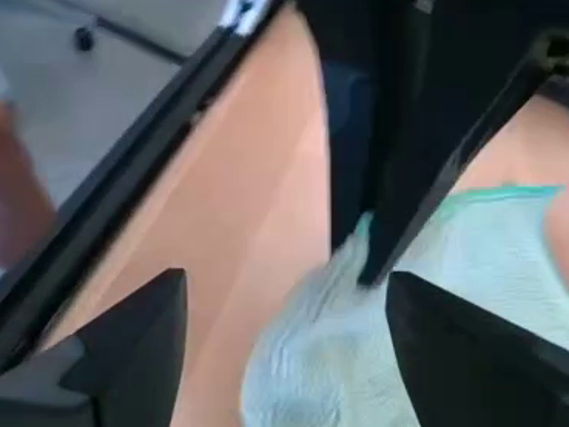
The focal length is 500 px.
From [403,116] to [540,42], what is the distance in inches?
1.24

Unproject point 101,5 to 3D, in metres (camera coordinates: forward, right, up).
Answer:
(1.448, -0.546, 0.618)

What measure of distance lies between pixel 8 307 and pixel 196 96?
0.148 m

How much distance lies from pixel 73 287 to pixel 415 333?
0.137 m

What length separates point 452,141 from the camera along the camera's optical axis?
119mm

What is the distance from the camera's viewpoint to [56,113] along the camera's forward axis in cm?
120.6

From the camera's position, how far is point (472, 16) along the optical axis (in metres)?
0.108

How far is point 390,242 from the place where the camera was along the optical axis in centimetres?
13.4

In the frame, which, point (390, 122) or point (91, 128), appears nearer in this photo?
point (390, 122)

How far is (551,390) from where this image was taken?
2.54 inches

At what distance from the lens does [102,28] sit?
143.0cm

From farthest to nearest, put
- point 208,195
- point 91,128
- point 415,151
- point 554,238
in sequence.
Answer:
1. point 91,128
2. point 554,238
3. point 208,195
4. point 415,151

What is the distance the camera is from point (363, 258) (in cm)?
13.8

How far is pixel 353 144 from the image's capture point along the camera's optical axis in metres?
0.129

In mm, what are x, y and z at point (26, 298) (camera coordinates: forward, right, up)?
(176, -94, -31)

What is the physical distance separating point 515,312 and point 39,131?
1173 millimetres

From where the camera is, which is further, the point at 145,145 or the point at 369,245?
the point at 145,145

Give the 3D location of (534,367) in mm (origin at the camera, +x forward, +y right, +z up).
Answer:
(68, 33, -20)

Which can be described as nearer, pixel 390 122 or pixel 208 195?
pixel 390 122

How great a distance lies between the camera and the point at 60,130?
1.180m

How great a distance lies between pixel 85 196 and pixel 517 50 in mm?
170

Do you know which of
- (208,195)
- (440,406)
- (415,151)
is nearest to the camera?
(440,406)

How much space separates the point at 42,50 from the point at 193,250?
1.349 m
